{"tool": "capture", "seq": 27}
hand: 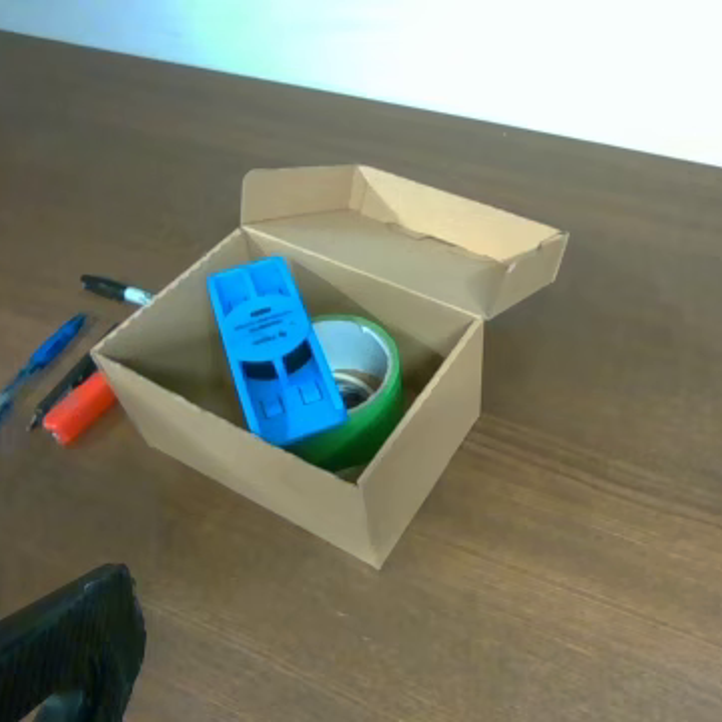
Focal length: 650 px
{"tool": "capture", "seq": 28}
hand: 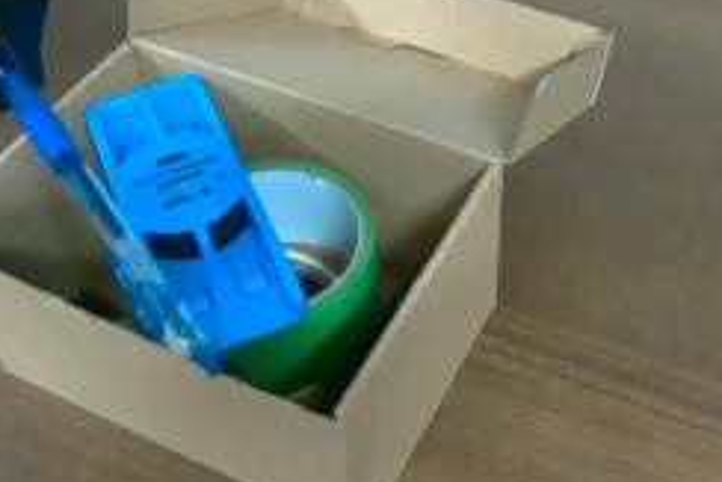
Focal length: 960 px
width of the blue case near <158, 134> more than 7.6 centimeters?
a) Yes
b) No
b
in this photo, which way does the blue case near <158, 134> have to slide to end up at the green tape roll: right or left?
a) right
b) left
a
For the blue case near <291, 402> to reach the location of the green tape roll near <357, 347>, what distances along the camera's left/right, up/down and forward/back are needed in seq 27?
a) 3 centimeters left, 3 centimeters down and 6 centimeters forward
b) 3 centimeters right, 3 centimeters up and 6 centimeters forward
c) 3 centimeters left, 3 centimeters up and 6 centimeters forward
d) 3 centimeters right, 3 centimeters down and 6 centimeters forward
b
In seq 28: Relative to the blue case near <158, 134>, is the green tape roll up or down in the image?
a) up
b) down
b
